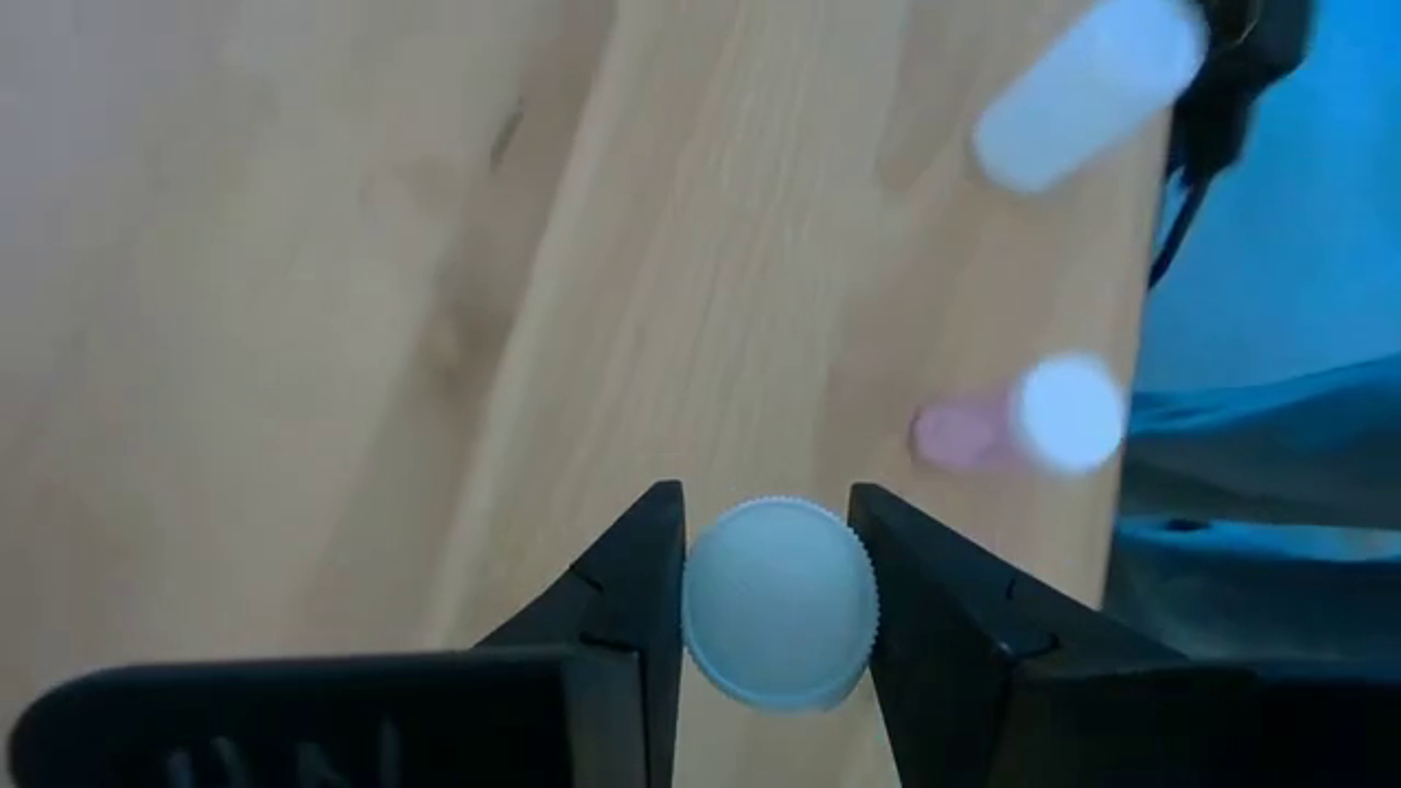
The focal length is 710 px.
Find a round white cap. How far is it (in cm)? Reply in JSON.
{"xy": [780, 605], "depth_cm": 8.9}
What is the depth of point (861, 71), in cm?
23.6
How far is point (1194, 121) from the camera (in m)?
0.280
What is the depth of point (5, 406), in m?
0.216
